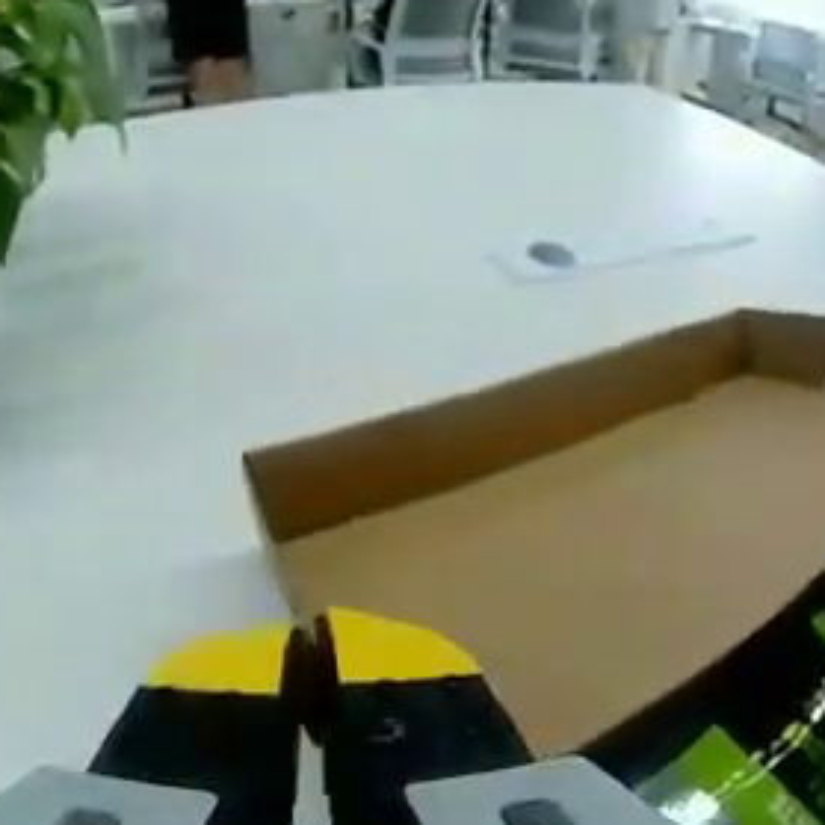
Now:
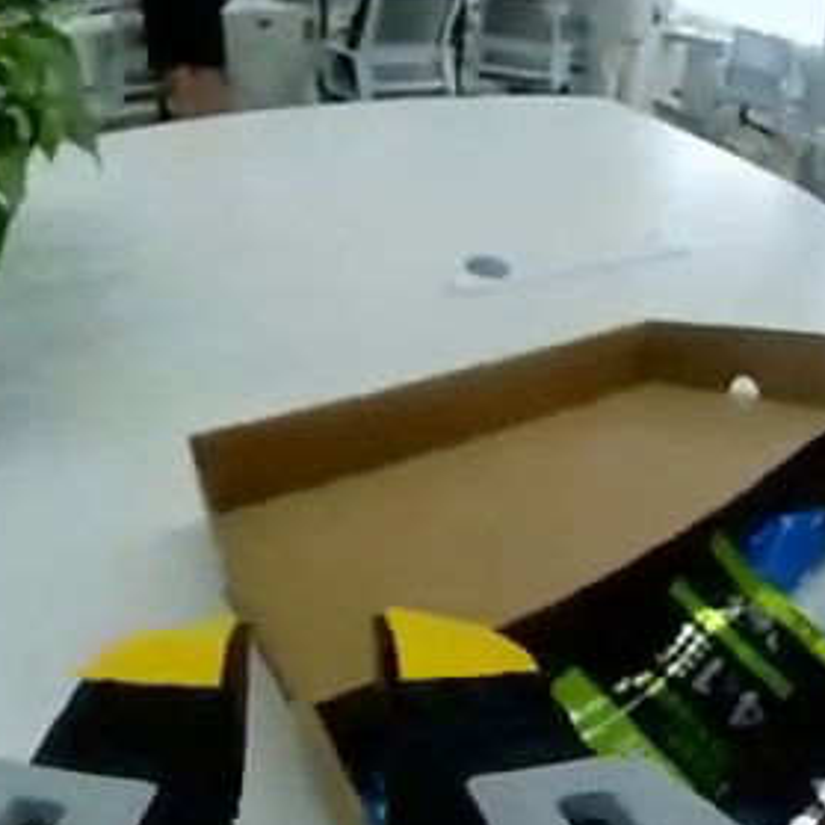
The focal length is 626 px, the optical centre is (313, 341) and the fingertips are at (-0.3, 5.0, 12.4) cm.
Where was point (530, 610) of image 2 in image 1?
[699, 668]
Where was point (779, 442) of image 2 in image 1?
out of view
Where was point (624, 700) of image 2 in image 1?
[769, 757]
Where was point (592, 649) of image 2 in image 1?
[735, 701]
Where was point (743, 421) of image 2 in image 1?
out of view
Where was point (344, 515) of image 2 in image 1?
[432, 545]
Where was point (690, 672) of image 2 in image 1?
out of view
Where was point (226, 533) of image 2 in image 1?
[290, 562]
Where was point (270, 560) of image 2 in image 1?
[344, 589]
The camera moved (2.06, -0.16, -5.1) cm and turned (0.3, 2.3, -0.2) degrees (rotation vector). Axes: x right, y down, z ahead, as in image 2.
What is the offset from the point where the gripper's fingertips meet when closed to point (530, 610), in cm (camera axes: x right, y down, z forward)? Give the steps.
In image 1: (699, 668)
Lens distortion: too large to triangulate
Depth ≈ 16.8 cm
Right of the camera ≈ 6.5 cm
Down from the camera ≈ 8.1 cm
Offset = (right, down, depth) − fingertips = (6.5, 8.1, 16.8) − (-0.3, 5.0, 12.4) = (6.8, 3.1, 4.4) cm
Between the fingers? no
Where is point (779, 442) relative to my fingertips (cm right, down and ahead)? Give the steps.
In image 1: out of view, so can't triangulate
Depth ≈ 22.6 cm
Right of the camera ≈ 21.3 cm
Down from the camera ≈ 4.6 cm
Offset = (right, down, depth) − fingertips = (21.3, 4.6, 22.6) − (-0.3, 5.0, 12.4) = (21.6, -0.4, 10.2) cm
Between the fingers? no
